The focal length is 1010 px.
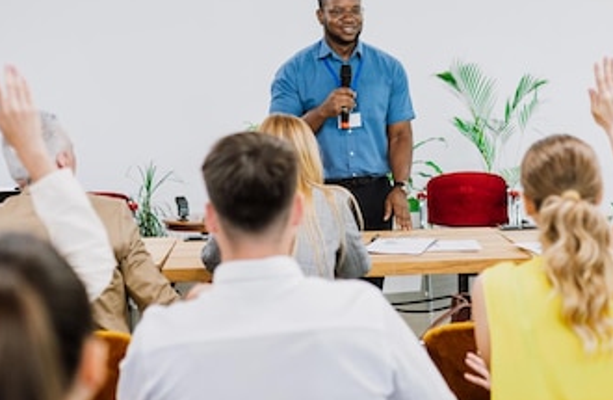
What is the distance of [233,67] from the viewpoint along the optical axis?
7601 millimetres

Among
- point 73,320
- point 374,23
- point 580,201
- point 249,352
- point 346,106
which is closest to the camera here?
point 73,320

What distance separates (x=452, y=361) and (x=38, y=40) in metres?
5.44

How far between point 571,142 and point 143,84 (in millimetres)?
5600

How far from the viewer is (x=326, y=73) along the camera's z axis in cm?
575

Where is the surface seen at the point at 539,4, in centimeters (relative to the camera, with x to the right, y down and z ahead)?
(179, -149, 764)

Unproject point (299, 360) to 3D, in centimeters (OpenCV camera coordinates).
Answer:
(-1, 29, 185)

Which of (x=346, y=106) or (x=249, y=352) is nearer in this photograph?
(x=249, y=352)

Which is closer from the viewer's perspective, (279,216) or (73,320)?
(73,320)

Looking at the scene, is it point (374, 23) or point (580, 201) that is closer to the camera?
point (580, 201)

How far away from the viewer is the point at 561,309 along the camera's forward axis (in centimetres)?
211

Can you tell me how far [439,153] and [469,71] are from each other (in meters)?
0.66

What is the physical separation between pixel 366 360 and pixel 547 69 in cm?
621

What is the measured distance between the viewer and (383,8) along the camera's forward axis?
7.55m

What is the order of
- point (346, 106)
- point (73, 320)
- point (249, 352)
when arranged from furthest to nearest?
1. point (346, 106)
2. point (249, 352)
3. point (73, 320)

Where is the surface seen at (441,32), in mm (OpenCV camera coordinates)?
(1024, -1271, 7615)

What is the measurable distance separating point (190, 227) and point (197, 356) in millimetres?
5055

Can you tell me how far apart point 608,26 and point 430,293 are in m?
2.56

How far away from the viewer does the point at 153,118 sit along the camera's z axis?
25.1 ft

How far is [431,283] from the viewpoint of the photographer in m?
7.17

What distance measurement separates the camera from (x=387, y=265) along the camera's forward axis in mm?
3738

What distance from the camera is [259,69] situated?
7603mm

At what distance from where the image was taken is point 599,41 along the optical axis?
770cm
